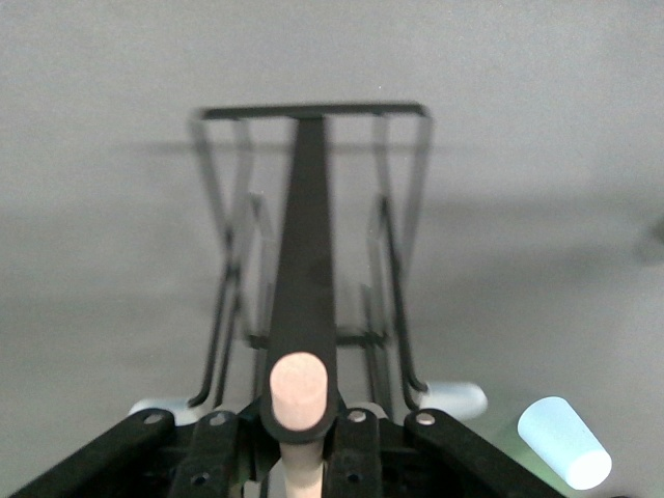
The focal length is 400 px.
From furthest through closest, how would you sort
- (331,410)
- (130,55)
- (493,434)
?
(493,434) → (130,55) → (331,410)

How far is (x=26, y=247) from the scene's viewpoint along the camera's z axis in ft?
1.127

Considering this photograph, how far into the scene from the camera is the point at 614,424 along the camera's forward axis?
54.0 centimetres

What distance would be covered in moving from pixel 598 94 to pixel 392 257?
0.829 ft

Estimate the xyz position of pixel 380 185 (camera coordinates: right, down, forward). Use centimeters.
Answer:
(4.2, -6.4, 37.8)

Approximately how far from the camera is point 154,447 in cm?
10.3

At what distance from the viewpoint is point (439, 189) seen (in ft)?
1.275

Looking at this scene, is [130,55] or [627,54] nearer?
[130,55]

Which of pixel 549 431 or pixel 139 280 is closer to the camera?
pixel 139 280

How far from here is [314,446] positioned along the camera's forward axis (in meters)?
0.103

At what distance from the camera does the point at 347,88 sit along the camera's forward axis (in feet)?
1.132

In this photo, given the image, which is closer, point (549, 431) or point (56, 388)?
point (56, 388)

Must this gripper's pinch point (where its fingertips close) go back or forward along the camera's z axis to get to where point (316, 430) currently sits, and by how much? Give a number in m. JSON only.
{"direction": "back", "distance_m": 0.061}

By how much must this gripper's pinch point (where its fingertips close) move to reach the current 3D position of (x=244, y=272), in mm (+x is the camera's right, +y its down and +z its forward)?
(-76, -44, 220)

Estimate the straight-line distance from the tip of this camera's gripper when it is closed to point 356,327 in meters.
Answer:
0.261

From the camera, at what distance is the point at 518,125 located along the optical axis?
381 mm

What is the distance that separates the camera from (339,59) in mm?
337

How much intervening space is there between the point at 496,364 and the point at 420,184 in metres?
0.241

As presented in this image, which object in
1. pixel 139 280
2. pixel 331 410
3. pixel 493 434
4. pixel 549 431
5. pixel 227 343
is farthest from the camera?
pixel 493 434

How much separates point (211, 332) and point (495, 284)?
0.993 ft

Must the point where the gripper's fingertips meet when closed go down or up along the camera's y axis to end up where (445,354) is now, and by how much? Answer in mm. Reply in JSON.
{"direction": "down", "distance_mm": 52}

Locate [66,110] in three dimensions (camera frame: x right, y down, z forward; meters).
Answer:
(-0.213, -0.113, 0.316)

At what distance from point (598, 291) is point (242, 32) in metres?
0.461

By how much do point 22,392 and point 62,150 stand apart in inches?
9.49

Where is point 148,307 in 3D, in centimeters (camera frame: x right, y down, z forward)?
(-17.7, 5.1, 38.0)

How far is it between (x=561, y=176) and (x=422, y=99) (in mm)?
170

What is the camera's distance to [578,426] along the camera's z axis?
455 mm
